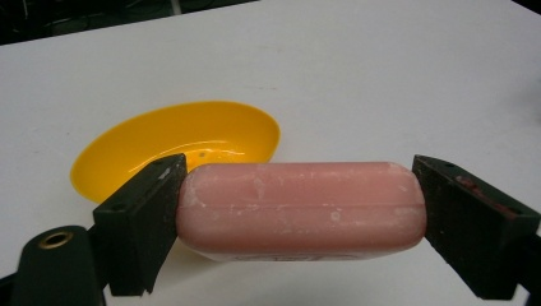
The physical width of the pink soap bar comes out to 2.8 cm.
